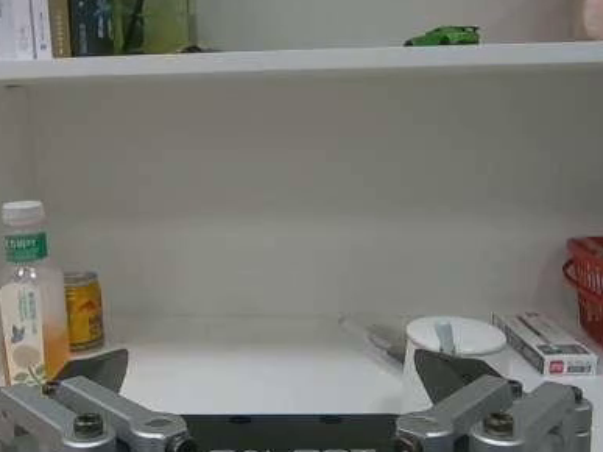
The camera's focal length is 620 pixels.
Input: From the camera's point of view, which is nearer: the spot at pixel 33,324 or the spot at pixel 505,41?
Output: the spot at pixel 33,324
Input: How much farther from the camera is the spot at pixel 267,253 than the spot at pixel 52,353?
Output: around 240 mm
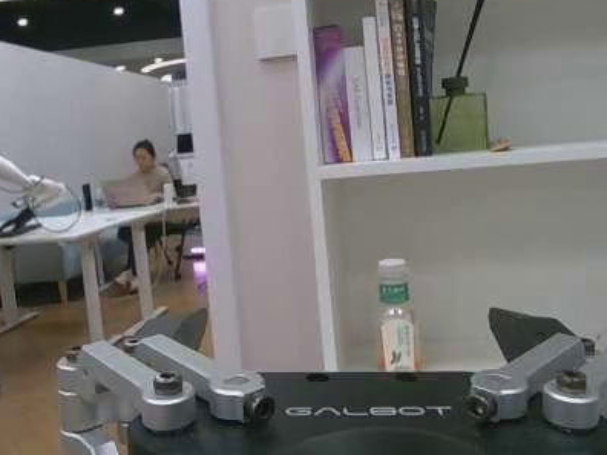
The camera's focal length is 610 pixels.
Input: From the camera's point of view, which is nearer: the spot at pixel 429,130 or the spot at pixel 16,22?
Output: the spot at pixel 429,130
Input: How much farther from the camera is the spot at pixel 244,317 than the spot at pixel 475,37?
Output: around 153 mm
